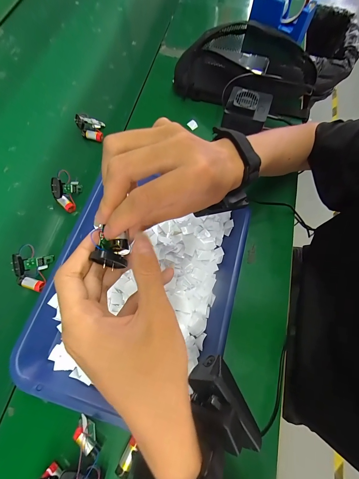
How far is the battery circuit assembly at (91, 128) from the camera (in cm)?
42.1
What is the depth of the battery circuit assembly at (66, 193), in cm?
36.2
